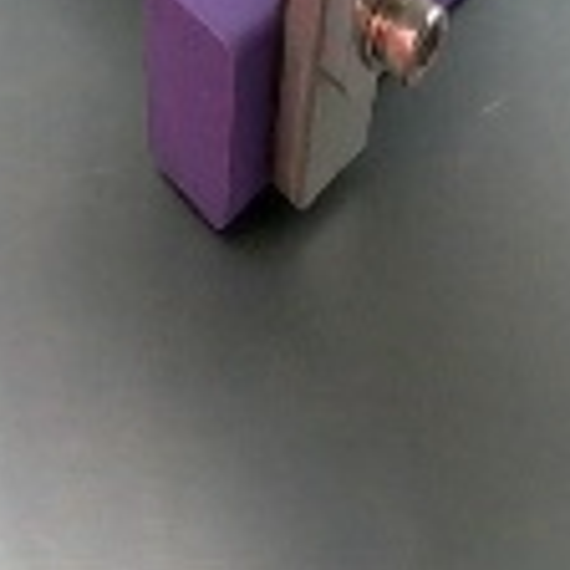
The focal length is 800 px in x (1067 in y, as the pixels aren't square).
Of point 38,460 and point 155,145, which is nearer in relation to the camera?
point 38,460

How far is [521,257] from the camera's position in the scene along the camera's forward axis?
147 mm

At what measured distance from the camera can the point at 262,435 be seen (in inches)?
4.93

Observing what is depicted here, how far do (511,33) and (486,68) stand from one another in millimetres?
11

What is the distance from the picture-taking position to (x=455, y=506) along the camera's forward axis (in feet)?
0.401

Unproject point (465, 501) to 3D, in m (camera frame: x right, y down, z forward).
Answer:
(0.027, 0.024, 0.123)

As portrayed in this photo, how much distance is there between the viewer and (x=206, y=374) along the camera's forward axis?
0.426 ft

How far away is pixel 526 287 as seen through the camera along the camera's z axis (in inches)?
5.64

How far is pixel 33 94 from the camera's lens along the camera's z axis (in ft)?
0.518

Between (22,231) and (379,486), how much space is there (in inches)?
2.79

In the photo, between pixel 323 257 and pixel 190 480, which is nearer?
pixel 190 480

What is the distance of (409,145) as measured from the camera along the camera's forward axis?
0.158m

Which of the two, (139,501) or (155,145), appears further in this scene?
(155,145)

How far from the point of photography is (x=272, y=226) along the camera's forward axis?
0.146 m

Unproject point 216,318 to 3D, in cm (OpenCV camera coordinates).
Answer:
(-1.2, 0.4, 13.5)

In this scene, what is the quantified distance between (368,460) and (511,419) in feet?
0.078

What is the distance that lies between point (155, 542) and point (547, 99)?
10.5 cm

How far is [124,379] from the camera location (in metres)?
0.128

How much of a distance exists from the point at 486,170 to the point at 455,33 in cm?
3.1

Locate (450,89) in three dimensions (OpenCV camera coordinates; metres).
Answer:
(0.033, -0.030, 0.166)

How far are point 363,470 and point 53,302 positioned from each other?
56 millimetres
